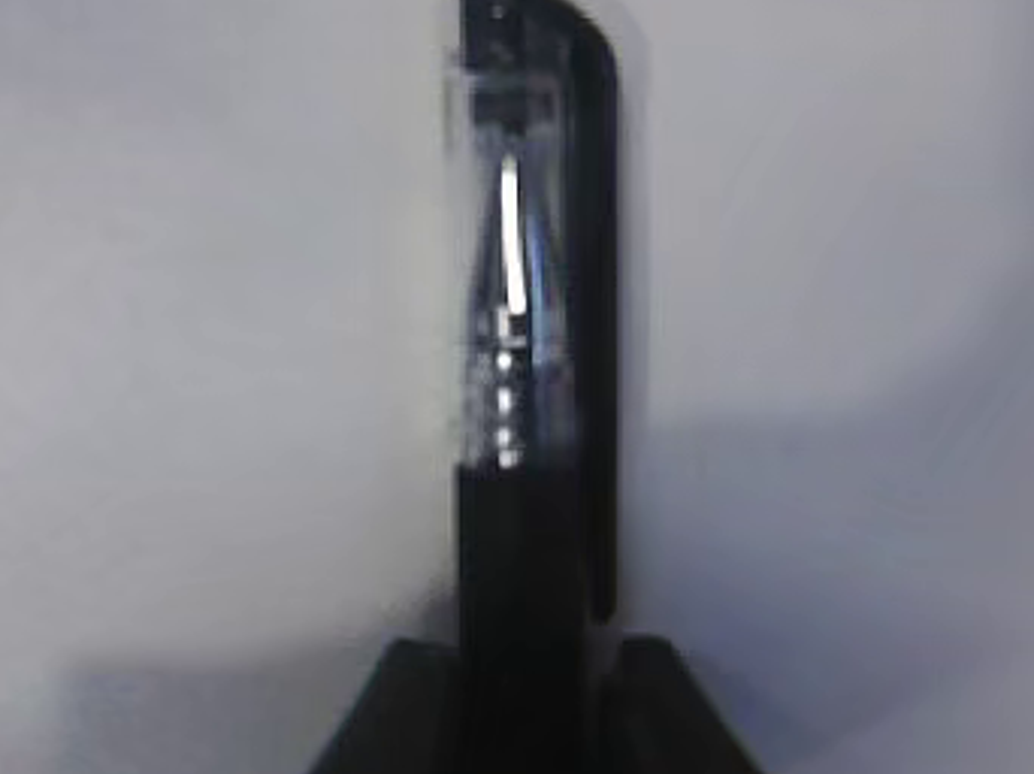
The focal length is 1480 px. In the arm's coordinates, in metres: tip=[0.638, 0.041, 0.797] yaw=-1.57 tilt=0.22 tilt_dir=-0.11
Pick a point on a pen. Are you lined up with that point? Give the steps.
Pen: at (533, 436)
Going straight down, the gripper lands at: (517, 687)
Gap right in the image: about 0.001 m
Gap up in the image: about 0.022 m
Image right, in the arm's axes = (cos(yaw), sin(yaw)) = (cos(-1.57), sin(-1.57)) = (0.001, -1.000)
Image up, in the arm's axes = (-sin(yaw), cos(yaw)) = (1.000, 0.001)
Move = gap right * image right + gap up * image up = 0.001 * (0.001, -1.000) + 0.022 * (1.000, 0.001) = (0.022, -0.001) m
Target = tip + move = (0.638, 0.041) + (0.022, -0.001) = (0.660, 0.040) m
Length of the move = sqrt(0.022^2 + (-0.001)^2) = 0.022 m
Lined up (within 0.02 m)? 0.022 >= 0.02, so no
